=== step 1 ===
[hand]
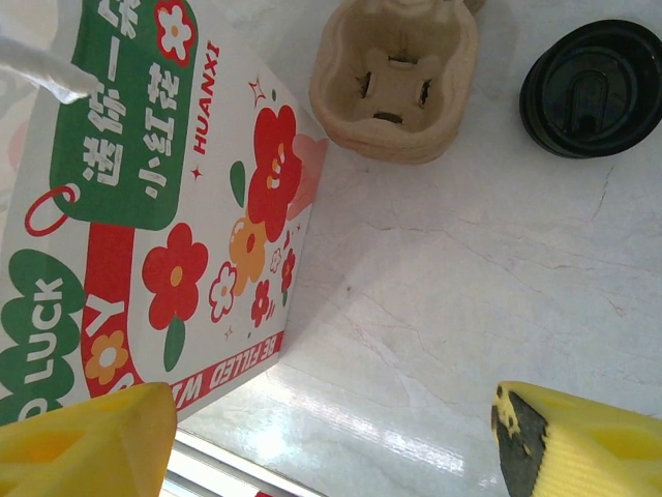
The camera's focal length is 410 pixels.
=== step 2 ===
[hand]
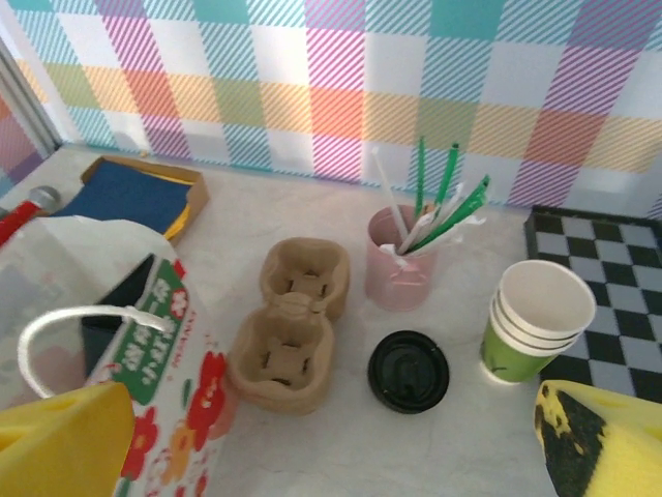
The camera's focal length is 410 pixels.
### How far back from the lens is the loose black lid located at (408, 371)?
47.2cm

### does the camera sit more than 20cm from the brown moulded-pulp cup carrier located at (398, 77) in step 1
yes

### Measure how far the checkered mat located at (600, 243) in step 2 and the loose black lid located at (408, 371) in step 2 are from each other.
34.6cm

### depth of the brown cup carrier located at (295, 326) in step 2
46.4cm

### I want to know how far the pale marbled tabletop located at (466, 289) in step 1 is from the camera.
33.3cm

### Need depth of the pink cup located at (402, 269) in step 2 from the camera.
48.6cm

